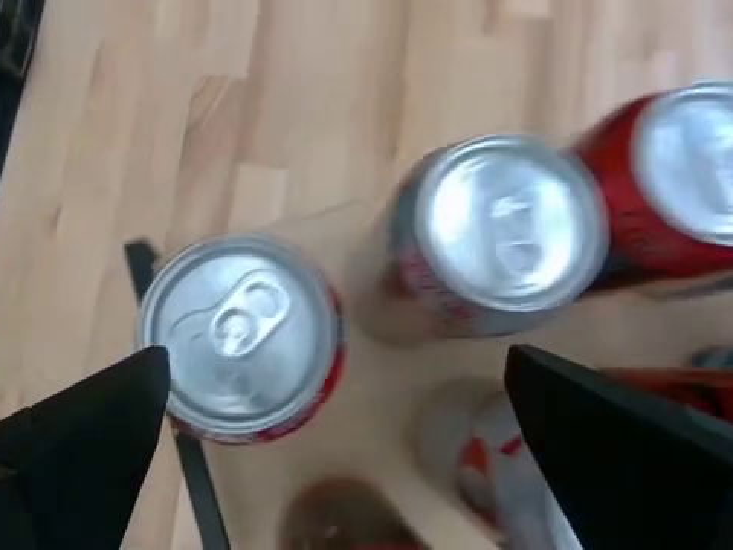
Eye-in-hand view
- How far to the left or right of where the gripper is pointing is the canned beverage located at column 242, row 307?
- 2.5 centimetres to the left
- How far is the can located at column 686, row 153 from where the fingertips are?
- 12.9 centimetres
